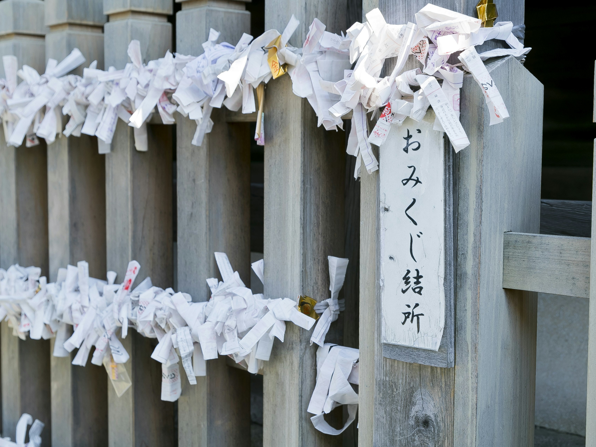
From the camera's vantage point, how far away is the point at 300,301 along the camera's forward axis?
1.15 metres

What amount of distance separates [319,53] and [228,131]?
33cm

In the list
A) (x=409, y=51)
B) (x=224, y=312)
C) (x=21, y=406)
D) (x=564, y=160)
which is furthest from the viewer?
(x=564, y=160)

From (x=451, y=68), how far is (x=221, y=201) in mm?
608

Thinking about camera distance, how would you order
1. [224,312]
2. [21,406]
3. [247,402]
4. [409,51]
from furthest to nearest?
[21,406], [247,402], [224,312], [409,51]

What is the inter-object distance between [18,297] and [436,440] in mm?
1118

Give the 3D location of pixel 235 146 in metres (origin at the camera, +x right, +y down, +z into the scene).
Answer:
(-0.13, -0.16, 1.33)

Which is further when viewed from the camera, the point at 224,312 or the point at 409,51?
the point at 224,312

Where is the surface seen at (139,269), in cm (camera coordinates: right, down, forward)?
(-36, 10, 143)

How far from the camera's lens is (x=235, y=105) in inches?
48.2

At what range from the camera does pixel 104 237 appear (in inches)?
65.8

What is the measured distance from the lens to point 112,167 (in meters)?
1.48

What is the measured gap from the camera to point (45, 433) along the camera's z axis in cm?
178

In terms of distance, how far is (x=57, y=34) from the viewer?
155 centimetres

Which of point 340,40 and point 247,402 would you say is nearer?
point 340,40

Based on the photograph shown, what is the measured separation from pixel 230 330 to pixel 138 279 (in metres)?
0.38

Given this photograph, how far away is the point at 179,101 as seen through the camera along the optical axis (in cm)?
122

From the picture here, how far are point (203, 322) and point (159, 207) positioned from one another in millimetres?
386

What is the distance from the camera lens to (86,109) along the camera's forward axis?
149 centimetres

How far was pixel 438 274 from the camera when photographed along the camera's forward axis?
882 millimetres

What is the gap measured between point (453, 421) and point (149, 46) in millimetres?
1022

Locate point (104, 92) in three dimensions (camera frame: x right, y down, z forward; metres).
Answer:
(-0.43, -0.29, 1.40)

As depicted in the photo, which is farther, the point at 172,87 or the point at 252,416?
the point at 252,416
